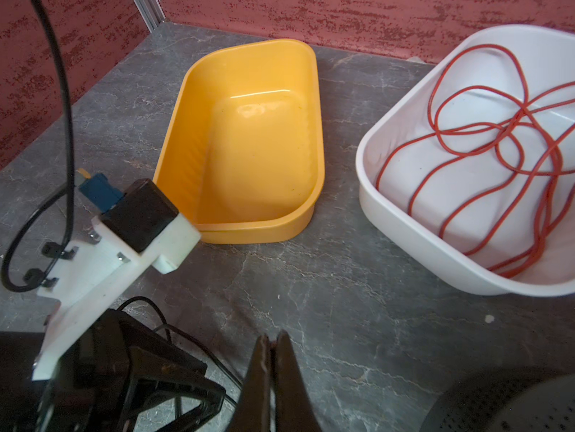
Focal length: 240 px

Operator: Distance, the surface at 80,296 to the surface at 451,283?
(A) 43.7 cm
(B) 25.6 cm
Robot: (B) 25.6 cm
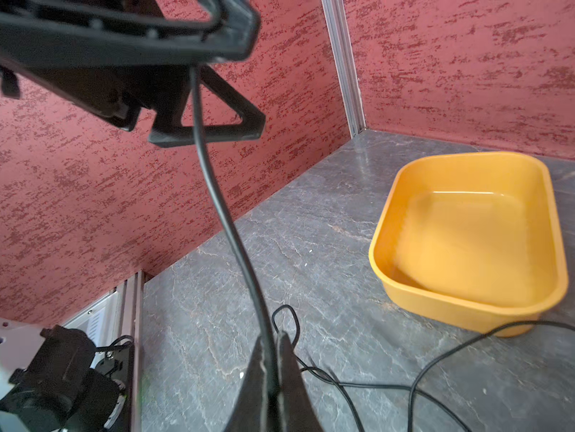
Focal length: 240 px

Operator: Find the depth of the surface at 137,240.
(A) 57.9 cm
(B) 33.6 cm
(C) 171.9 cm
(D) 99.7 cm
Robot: (A) 57.9 cm
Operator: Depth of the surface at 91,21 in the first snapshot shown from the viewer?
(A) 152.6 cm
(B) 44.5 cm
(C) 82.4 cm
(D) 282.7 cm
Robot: (B) 44.5 cm
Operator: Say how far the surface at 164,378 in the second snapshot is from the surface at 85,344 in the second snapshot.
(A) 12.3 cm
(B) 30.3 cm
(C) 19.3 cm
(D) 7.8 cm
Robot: (A) 12.3 cm
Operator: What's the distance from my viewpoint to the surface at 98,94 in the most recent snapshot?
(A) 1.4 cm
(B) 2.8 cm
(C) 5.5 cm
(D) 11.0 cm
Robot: (D) 11.0 cm
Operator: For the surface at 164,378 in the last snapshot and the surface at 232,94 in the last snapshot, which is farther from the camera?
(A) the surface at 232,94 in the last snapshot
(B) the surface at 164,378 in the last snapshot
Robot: (B) the surface at 164,378 in the last snapshot
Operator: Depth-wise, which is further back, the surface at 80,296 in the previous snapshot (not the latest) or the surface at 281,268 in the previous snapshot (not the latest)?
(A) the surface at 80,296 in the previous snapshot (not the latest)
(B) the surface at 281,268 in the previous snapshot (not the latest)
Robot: (B) the surface at 281,268 in the previous snapshot (not the latest)
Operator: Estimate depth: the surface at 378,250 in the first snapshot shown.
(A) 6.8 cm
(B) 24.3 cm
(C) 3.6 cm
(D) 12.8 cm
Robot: (B) 24.3 cm
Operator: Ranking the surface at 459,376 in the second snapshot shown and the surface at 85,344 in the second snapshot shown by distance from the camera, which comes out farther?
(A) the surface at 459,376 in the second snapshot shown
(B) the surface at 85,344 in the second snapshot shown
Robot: (B) the surface at 85,344 in the second snapshot shown
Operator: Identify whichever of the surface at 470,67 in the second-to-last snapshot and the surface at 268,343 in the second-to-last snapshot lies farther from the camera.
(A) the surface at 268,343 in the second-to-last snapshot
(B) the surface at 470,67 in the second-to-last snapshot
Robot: (B) the surface at 470,67 in the second-to-last snapshot
